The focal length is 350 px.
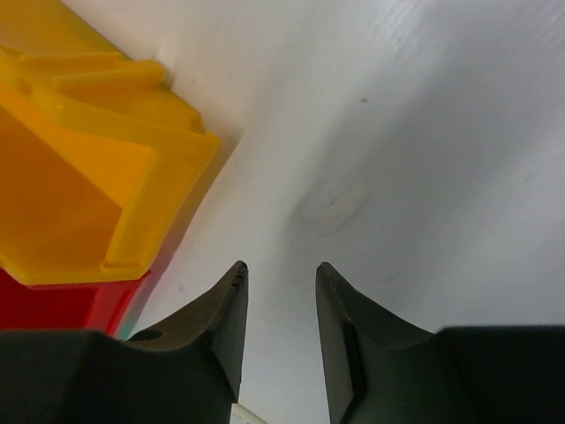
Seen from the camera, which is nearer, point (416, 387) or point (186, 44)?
point (416, 387)

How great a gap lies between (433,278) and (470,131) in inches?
3.17

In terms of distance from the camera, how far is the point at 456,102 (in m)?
0.145

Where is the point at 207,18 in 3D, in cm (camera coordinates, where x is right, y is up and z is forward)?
(-3.9, 9.6, 16.9)

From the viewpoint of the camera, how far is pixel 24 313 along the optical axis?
275 mm

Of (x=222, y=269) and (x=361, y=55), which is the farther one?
(x=222, y=269)

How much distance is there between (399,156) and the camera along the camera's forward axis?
165 millimetres

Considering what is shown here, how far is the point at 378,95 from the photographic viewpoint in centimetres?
15.6

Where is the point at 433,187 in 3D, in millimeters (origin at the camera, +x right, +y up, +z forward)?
(70, 13, 165)

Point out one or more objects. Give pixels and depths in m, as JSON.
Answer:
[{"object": "yellow bin", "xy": [79, 177], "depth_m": 0.243}]

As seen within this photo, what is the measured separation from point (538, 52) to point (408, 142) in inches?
2.22

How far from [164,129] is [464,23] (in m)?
0.128

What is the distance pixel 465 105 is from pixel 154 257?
0.191m

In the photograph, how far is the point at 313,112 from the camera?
0.171 m

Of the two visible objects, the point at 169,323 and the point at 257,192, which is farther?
the point at 257,192

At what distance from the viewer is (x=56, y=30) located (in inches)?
6.80

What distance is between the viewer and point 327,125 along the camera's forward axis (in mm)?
171

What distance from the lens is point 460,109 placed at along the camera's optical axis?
0.146 m
